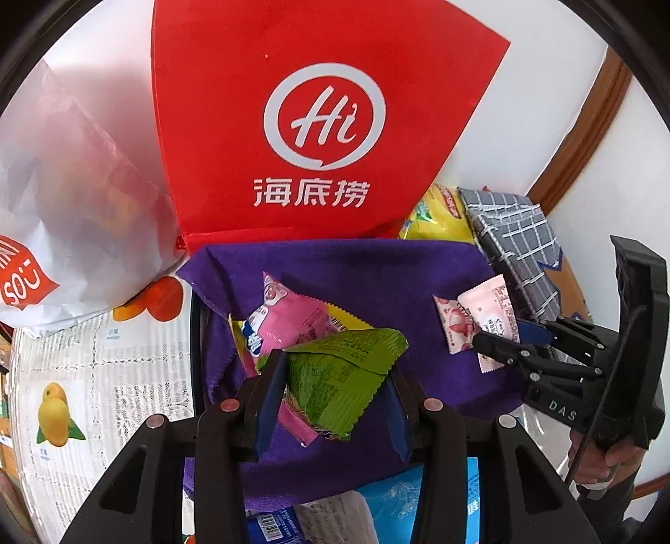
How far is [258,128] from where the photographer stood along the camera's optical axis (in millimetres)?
138

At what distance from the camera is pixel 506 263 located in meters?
0.271

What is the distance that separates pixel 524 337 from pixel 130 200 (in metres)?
0.353

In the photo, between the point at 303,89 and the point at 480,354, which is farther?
the point at 480,354

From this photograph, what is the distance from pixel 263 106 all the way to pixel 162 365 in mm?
212

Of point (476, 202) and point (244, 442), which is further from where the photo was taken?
point (476, 202)

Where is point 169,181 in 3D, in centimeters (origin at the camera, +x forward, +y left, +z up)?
(14.8, 11.7, 7.9)

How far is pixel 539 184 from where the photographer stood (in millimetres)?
420

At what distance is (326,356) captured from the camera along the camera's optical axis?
10.2 cm

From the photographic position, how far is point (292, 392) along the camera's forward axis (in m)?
0.103

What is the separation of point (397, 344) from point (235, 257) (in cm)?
17.1

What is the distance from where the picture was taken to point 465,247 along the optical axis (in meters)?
0.297

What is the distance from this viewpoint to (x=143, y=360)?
0.175 meters

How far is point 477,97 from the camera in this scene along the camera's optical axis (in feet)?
0.430

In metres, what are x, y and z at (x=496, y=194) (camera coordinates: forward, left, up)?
(0.353, -0.285, 0.165)

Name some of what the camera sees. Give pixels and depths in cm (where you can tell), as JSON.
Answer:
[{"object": "pink-and-yellow packet", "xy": [289, 322], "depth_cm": 15.7}, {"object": "fruit-print cover", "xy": [105, 377]}, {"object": "purple cloth", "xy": [377, 268], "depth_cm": 27.3}, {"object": "white plastic bag", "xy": [71, 188]}, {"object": "white Hi logo", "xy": [323, 126], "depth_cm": 14.9}, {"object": "green snack packet", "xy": [335, 377], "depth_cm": 9.3}]

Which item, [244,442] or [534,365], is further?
[534,365]

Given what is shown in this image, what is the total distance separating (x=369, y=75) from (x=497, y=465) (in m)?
0.199
